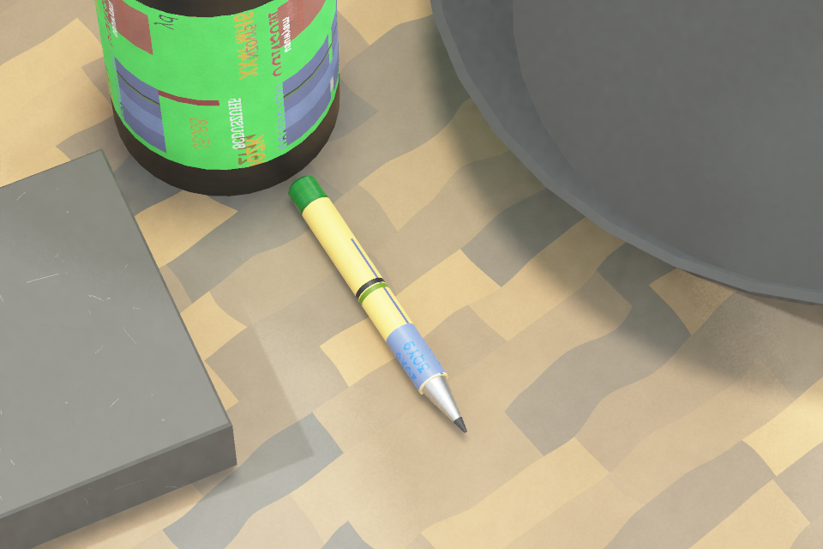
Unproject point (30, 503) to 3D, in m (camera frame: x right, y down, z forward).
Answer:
(-0.100, 0.060, 0.800)

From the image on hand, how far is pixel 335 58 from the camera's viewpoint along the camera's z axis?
0.862 m

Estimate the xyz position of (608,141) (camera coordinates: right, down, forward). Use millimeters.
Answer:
(57, -38, 879)

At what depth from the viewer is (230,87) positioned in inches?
32.47

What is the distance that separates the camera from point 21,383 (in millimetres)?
817

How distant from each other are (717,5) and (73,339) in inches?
8.67

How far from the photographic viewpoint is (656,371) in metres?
0.848

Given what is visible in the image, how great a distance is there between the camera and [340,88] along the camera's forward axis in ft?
2.929

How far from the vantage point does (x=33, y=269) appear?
2.736 feet

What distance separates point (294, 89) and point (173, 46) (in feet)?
0.148

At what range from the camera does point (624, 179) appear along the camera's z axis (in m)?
0.873

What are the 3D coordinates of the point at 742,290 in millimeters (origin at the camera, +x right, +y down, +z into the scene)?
(90, 4, 827)

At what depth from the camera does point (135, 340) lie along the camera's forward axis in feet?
2.702

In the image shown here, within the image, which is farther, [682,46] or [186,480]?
[682,46]

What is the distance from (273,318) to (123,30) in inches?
3.75

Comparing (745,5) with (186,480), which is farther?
(745,5)

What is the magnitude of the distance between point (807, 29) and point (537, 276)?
0.114 metres

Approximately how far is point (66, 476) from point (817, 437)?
205mm

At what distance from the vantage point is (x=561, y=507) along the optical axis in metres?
0.828

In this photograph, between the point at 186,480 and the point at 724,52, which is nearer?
the point at 186,480

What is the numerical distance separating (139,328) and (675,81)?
7.02 inches
